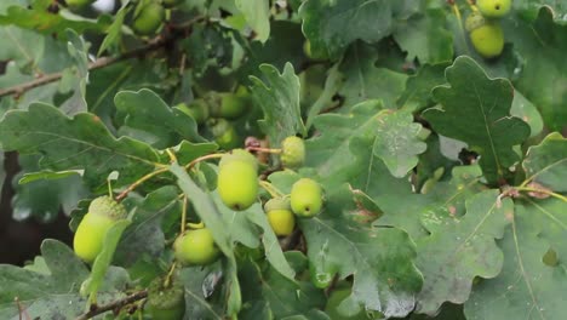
As far as I can tell, the green acorn at (96, 227) is 71.5 centimeters from the camera.
In the real scene, the acorn cap at (239, 158) and the green oak leaf at (216, 230) are separated by 4.4 centimeters, point to point.
The range from the camera to the acorn cap at (239, 158) is 71.7 centimeters.
The segment joining the green acorn at (96, 227) and point (542, 175) has a length of 20.8 centimeters.
